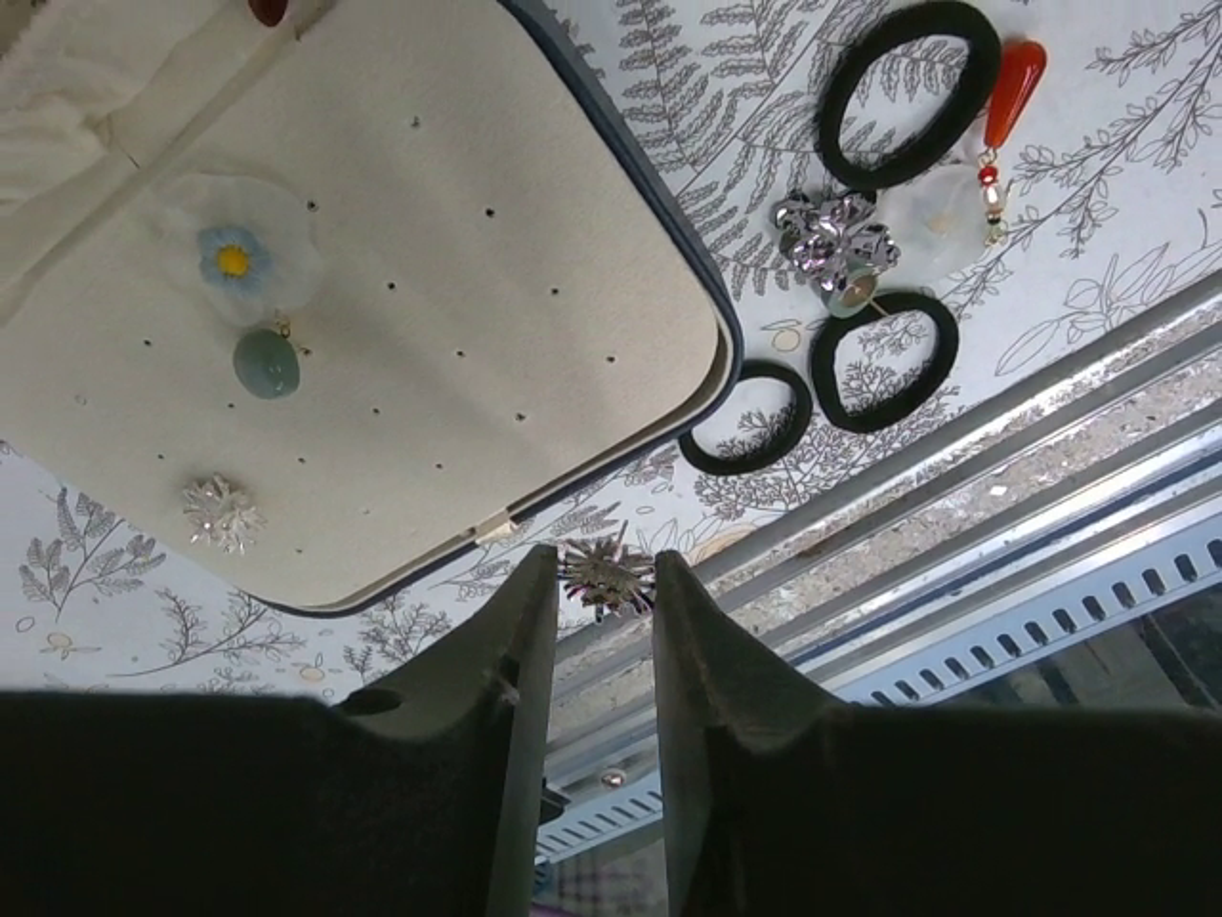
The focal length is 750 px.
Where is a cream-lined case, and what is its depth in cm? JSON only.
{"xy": [516, 325], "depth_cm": 15.7}
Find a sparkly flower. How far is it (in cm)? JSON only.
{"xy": [222, 514], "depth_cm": 18.5}
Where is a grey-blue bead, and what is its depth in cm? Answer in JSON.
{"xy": [264, 358], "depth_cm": 15.1}
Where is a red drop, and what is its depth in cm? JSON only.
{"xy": [1024, 58], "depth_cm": 15.3}
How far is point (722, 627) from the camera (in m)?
0.101
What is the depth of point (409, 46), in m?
0.123
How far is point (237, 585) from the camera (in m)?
0.206
